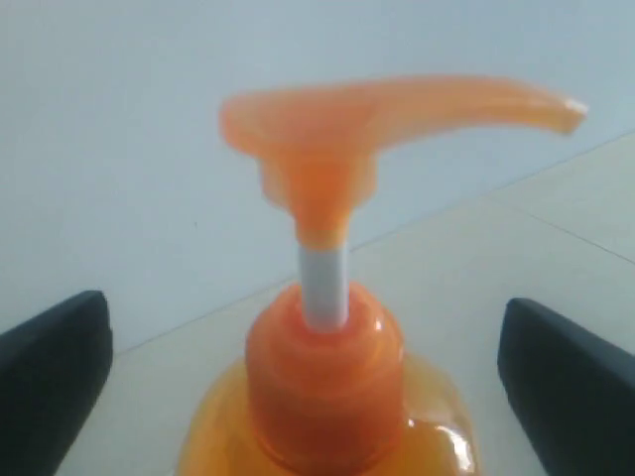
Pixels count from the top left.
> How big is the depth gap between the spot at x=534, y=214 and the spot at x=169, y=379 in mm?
160 mm.
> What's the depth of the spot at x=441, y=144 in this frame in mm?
552 mm.
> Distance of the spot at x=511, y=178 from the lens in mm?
644 mm.
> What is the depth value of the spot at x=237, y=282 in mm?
479 mm.
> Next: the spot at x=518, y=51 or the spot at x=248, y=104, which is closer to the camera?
The spot at x=248, y=104.
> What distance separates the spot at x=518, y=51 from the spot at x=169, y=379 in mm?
492 mm.
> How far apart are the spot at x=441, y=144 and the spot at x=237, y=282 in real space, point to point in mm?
272 mm.
